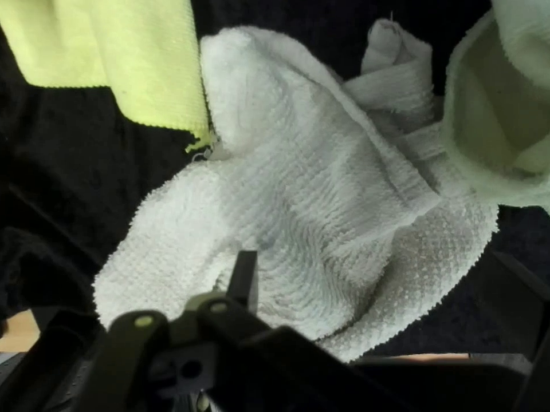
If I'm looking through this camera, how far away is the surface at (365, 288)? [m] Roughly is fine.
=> Around 0.22 m
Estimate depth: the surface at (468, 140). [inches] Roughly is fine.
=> Around 7 in
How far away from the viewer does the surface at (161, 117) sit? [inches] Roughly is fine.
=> Around 7 in
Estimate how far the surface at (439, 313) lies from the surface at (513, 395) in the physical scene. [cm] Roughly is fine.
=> Around 20 cm
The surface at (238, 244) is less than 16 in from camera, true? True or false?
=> True
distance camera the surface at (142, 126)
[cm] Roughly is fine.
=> Around 24 cm
